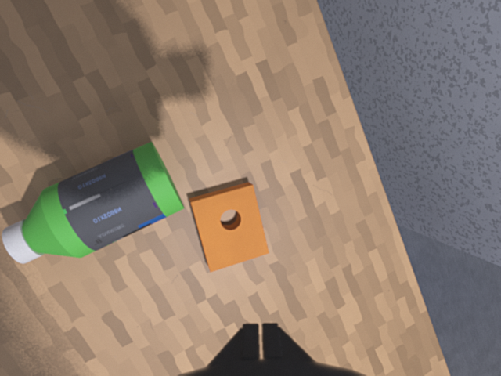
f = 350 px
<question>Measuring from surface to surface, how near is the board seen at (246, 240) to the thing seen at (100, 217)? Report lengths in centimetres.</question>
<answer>0.7</answer>
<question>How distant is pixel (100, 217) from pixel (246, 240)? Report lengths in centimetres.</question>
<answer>12.8</answer>
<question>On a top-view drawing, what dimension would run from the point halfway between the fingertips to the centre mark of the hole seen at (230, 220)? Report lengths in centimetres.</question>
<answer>2.3</answer>
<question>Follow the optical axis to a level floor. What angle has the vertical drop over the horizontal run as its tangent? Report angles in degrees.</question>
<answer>73</answer>
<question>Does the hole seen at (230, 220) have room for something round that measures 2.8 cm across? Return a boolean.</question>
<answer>False</answer>
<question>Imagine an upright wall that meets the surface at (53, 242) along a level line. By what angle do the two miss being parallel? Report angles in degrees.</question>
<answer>54</answer>
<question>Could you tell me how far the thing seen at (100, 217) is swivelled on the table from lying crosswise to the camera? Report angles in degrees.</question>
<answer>24</answer>
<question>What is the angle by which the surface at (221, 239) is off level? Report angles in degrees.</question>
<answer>0</answer>
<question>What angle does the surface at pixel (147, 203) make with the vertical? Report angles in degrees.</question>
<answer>73</answer>
